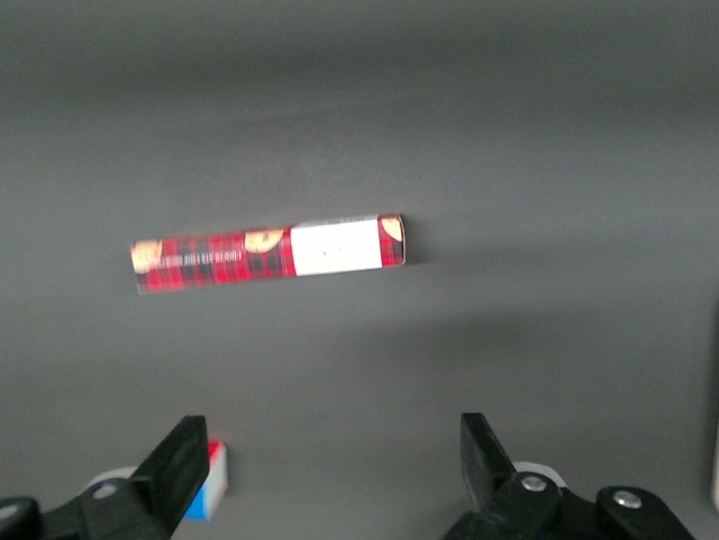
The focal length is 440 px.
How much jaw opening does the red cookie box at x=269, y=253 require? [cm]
4.0 centimetres
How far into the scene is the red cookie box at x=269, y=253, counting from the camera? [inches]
14.2 inches
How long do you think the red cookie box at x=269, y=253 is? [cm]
23.1 centimetres
